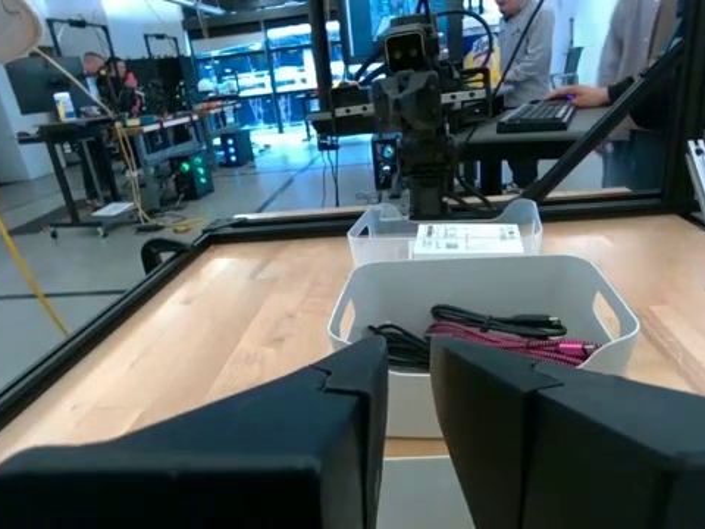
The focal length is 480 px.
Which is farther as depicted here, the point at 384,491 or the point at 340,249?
the point at 340,249

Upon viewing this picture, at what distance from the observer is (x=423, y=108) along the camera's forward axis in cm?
53.9

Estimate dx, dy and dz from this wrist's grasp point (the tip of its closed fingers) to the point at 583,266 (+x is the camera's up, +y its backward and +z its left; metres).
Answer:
(0.018, -0.288, -0.183)

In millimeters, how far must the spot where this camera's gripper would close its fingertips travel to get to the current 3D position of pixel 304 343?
393

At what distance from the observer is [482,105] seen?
0.575 meters

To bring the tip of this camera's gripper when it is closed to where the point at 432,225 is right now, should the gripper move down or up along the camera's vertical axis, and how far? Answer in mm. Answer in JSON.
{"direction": "up", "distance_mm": 68}

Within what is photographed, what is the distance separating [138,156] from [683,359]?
3855mm

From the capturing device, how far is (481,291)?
1.390ft

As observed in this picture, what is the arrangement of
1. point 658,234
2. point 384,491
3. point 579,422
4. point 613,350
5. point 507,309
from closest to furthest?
point 579,422 → point 384,491 → point 613,350 → point 507,309 → point 658,234

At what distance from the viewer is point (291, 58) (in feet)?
13.580

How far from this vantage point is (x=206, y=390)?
0.432 meters

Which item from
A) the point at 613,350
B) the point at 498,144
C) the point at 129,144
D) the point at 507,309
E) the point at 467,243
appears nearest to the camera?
the point at 613,350

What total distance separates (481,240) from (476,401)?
1.576ft

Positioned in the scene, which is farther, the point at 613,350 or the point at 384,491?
the point at 613,350

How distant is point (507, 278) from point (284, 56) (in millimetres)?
4207

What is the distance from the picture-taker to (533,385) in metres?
0.062

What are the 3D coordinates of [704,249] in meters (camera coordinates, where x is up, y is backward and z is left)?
(0.020, -0.593, -0.448)

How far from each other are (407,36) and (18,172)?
5.031 m

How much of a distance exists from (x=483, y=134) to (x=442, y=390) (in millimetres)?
1200

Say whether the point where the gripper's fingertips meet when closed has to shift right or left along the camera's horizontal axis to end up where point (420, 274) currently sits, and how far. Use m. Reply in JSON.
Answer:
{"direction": "right", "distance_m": 0.050}

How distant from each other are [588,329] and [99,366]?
0.473 metres

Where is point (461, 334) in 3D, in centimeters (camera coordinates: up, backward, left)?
(-6.0, -40.8, -9.4)

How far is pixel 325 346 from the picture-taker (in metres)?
0.482

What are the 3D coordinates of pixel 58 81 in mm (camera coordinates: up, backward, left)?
(1371, -3577, 2210)

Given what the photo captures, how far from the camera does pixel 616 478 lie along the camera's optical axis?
1.52 inches

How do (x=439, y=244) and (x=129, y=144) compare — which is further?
(x=129, y=144)

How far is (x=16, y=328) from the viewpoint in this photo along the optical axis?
7.876ft
